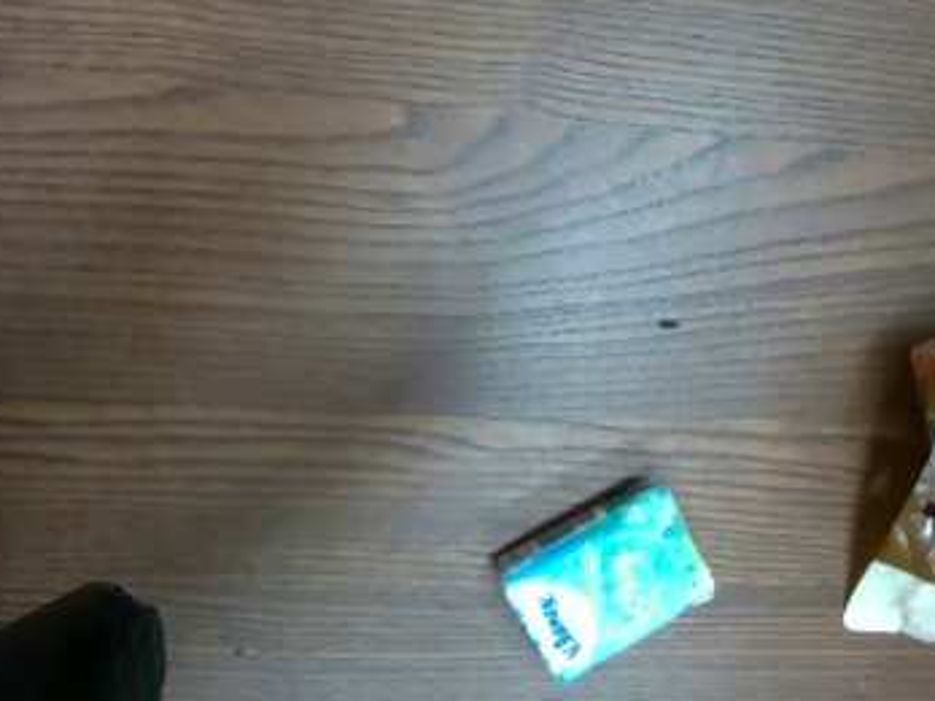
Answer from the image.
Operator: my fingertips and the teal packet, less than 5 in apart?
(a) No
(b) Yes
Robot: (a)
